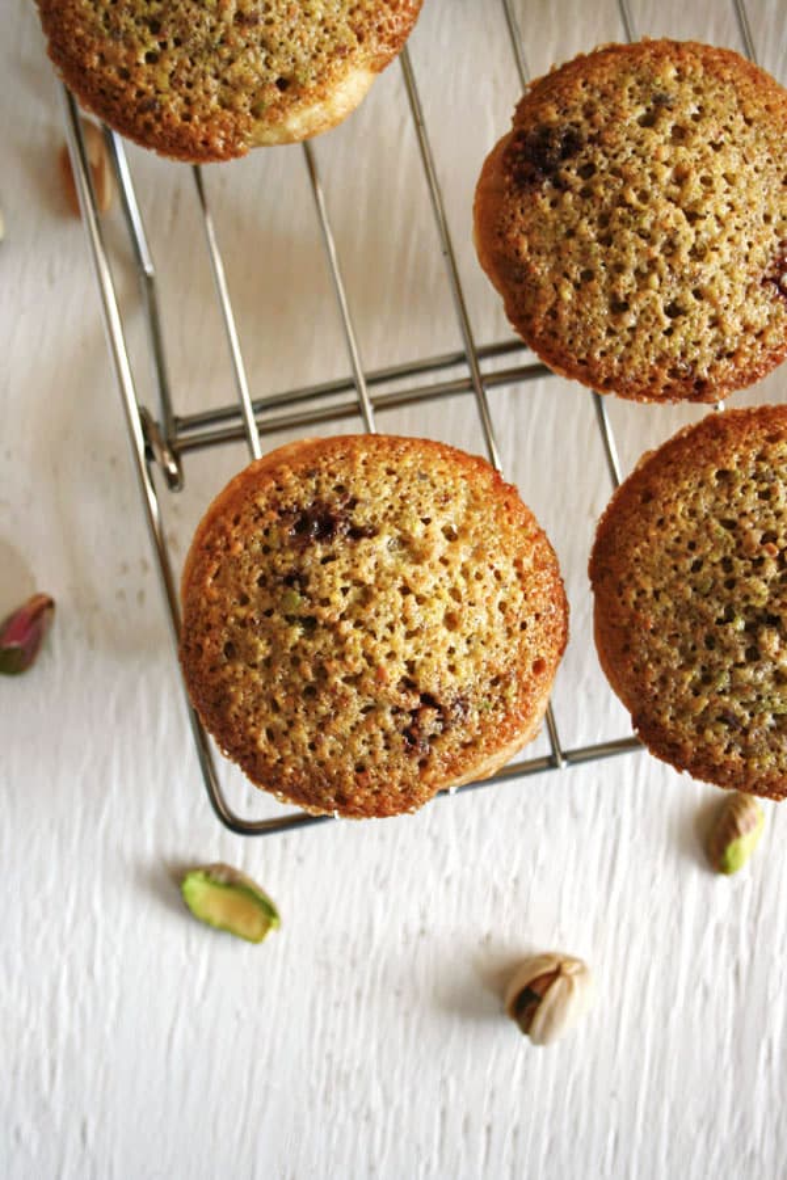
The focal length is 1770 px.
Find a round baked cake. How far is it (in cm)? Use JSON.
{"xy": [370, 622], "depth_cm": 28.7}
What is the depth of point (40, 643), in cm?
34.7
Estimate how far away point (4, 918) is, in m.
0.346
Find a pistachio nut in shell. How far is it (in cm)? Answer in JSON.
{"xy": [548, 995], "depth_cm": 34.3}
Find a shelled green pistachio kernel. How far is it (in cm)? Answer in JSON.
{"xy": [230, 901], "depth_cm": 34.6}
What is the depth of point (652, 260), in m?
0.296
